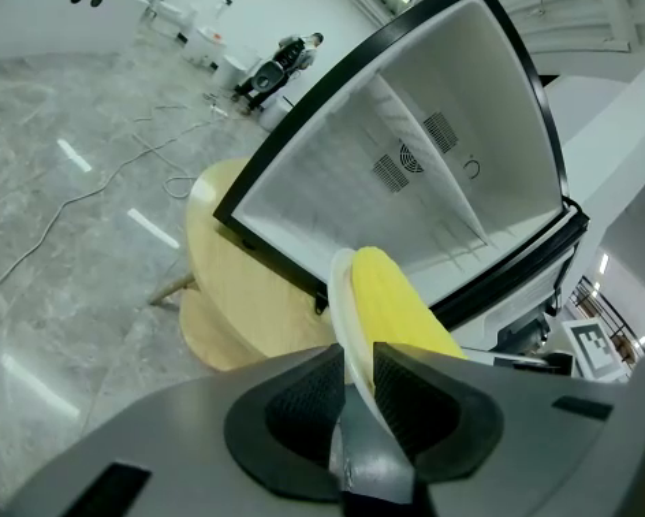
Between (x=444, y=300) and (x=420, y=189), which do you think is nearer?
(x=444, y=300)

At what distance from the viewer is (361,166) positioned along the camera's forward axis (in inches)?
16.46

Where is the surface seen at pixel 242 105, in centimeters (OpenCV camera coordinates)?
(-117.8, -208.0, 240.8)

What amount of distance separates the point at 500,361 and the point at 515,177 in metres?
0.41

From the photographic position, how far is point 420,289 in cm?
40.9

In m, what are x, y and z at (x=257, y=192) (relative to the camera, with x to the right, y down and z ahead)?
(-0.087, -0.086, 0.263)

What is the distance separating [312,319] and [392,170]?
0.35 meters

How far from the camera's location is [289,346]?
10.91 inches

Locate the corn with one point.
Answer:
(398,300)

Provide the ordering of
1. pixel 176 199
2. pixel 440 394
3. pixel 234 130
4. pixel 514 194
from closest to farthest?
1. pixel 440 394
2. pixel 514 194
3. pixel 176 199
4. pixel 234 130

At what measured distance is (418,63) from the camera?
0.876 ft

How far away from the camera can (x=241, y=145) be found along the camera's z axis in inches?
74.54

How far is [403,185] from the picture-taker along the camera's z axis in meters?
0.43

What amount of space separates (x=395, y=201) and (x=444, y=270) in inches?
7.81

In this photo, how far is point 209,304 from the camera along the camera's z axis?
243 millimetres

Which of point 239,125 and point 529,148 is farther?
point 239,125

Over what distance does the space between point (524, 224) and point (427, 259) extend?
8.64 inches

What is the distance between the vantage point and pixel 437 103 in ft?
1.03
